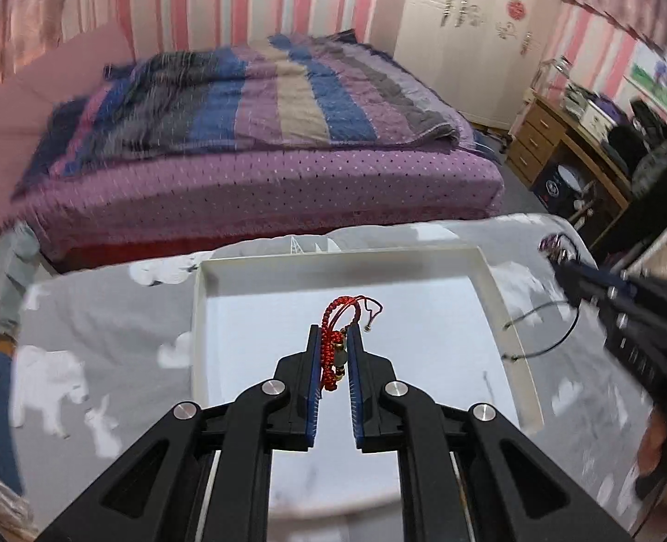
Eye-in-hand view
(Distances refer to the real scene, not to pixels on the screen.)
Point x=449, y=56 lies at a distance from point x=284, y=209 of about 2073mm.
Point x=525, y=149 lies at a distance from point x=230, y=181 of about 2352mm.
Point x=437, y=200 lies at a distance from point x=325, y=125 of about 521mm.
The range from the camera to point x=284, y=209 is 951mm.
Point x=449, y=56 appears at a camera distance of 1725mm.
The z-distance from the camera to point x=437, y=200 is 1065mm.
